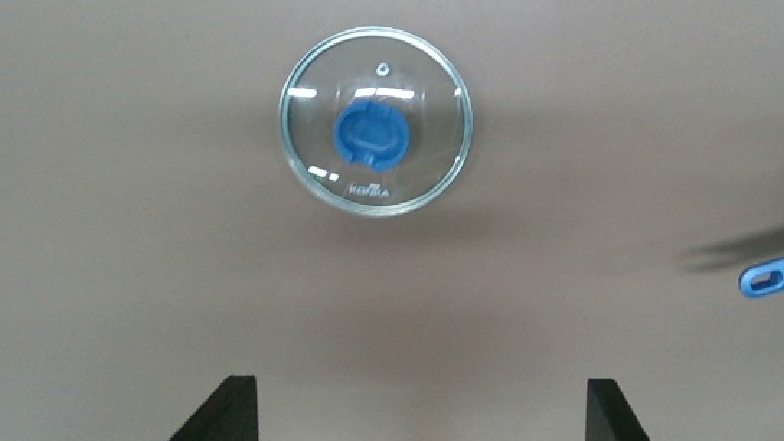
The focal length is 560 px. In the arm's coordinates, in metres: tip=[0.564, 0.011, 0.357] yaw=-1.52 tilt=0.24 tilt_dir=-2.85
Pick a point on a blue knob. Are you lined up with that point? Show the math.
Blue knob: pixel (371, 128)
Where the gripper would land: (424, 120)
Error right in the picture: about -0.045 m
Error up in the picture: about 0.004 m
Picture right, in the arm's axes = (cos(yaw), sin(yaw)) = (cos(-1.52), sin(-1.52)) = (0.051, -0.999)
Picture up, in the arm's axes = (-sin(yaw), cos(yaw)) = (0.999, 0.051)
Move = error right * picture right + error up * picture up = -0.045 * (0.051, -0.999) + 0.004 * (0.999, 0.051) = (0.002, 0.045) m
Goal = tip + move = (0.564, 0.011) + (0.002, 0.045) = (0.566, 0.056) m
Length of the move = sqrt(0.002^2 + 0.045^2) = 0.045 m
Lined up (within 0.02 m)? 0.045 >= 0.02, so no
